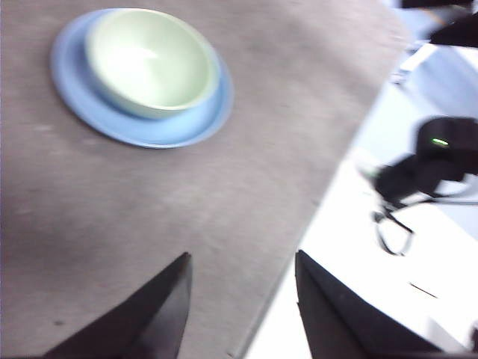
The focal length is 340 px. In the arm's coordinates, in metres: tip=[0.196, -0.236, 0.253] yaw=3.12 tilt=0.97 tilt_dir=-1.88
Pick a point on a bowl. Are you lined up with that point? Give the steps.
Bowl: at (153, 65)
Spot straight below the gripper: (150, 340)
Error right in the picture ≈ -0.043 m
Error up in the picture ≈ 0.317 m
Picture right, in the arm's axes = (cos(yaw), sin(yaw)) = (cos(3.12), sin(3.12)) = (-1.000, 0.022)
Picture up, in the arm's axes = (-sin(yaw), cos(yaw)) = (-0.022, -1.000)
Move = error right × picture right + error up × picture up = -0.043 × (-1.000, 0.022) + 0.317 × (-0.022, -1.000) = (0.036, -0.318) m
Target = tip + move = (0.196, -0.236) + (0.036, -0.318) = (0.232, -0.554) m
Length of the move = √(0.036² + (-0.318)²) = 0.320 m
Lined up (within 0.02 m)? 0.320 ≥ 0.02, so no
